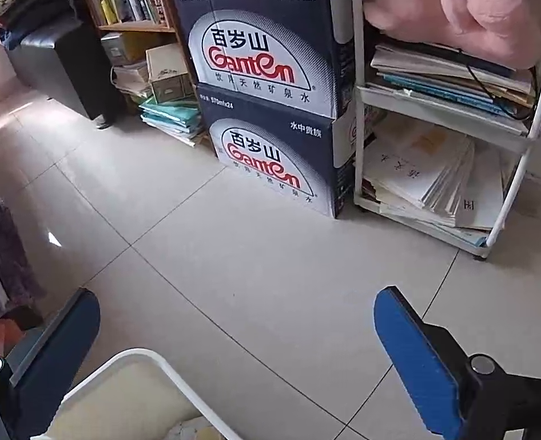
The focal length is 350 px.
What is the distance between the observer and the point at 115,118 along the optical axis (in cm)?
115.7

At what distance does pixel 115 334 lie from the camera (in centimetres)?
61.4

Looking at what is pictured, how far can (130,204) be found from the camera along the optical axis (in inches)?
33.58

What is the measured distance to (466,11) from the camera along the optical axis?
333 mm

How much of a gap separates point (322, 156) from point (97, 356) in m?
0.57

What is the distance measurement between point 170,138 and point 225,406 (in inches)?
31.03

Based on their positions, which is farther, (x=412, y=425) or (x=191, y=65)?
(x=191, y=65)

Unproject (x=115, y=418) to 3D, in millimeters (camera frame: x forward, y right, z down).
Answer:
(329, -170, 231)

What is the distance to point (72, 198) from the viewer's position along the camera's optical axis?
91.0 cm

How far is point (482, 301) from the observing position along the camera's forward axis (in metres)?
0.55

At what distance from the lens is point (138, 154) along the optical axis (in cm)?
99.4

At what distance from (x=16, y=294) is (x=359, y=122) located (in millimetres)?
670

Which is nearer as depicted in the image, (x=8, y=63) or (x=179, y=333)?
(x=179, y=333)

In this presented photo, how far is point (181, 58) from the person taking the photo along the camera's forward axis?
81.7 centimetres

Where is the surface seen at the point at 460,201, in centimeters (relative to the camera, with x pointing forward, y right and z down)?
(58.8, 35.3, -2.9)

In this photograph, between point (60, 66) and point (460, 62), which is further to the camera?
point (60, 66)

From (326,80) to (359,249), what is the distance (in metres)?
0.33

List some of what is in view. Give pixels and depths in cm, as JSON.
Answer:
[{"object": "white shelf rack", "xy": [457, 63], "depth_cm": 42.0}]
